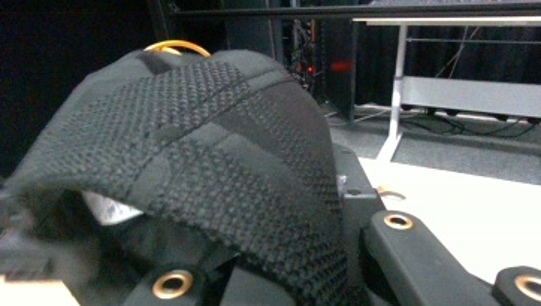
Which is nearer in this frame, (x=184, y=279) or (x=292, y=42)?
(x=184, y=279)

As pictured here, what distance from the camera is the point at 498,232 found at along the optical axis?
397mm

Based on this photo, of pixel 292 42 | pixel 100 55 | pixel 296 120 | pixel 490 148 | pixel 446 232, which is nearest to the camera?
pixel 296 120

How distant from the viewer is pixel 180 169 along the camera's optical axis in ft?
0.202

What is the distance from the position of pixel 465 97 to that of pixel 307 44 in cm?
102.2

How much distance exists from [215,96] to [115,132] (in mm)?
23

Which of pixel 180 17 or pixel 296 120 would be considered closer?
pixel 296 120

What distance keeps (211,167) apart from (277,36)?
159.8 cm

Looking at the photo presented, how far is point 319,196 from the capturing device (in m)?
0.074

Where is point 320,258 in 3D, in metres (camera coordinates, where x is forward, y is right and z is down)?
(0.065, 0.010, 0.021)

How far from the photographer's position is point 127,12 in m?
1.430

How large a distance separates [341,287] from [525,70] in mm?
2188

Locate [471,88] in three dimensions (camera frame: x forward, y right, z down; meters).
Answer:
(1.507, 0.965, -0.309)

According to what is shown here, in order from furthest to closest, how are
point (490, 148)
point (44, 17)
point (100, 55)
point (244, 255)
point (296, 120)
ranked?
1. point (490, 148)
2. point (100, 55)
3. point (44, 17)
4. point (296, 120)
5. point (244, 255)

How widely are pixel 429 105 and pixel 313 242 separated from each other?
179.3 cm

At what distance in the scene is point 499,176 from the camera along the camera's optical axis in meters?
1.479

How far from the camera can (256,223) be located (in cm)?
6.0

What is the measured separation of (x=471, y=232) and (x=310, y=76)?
73.69 inches

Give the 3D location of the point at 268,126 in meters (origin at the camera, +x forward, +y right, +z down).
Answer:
(0.078, 0.000, -0.006)

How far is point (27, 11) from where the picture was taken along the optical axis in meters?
1.118

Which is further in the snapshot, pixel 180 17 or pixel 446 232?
pixel 180 17

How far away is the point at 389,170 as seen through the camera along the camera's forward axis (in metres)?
0.543

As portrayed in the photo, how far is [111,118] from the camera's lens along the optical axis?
2.79 inches
